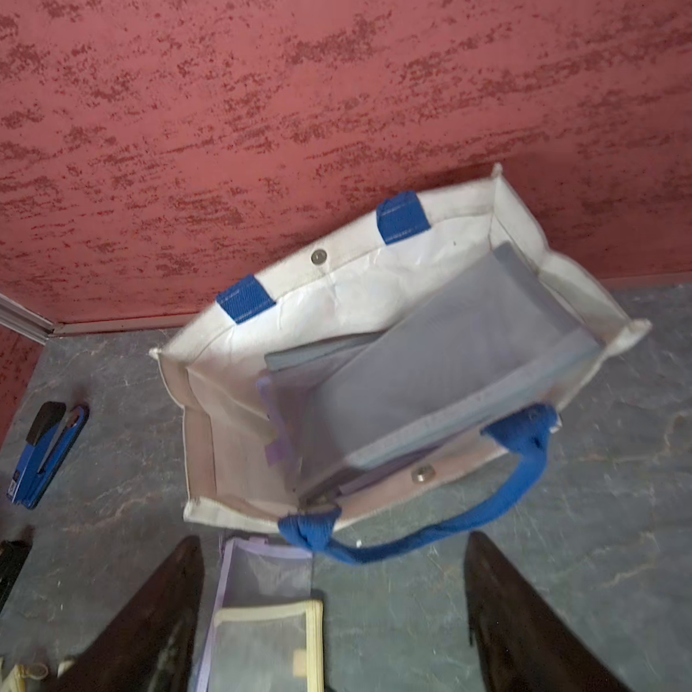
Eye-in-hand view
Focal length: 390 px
Straight-line range from the fingertips to the canvas bag at pixel [353, 282]: 27 centimeters.
